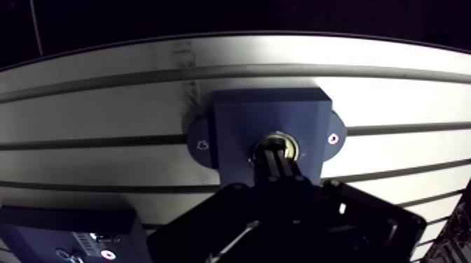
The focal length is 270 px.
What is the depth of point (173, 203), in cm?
23.5
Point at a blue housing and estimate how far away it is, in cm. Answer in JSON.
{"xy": [238, 126], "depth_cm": 16.7}
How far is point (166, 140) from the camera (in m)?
0.21
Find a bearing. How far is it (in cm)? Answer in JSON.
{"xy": [291, 145], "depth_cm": 17.1}
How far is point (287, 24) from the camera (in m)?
0.16
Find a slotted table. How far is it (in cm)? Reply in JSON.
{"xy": [392, 84], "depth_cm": 17.8}
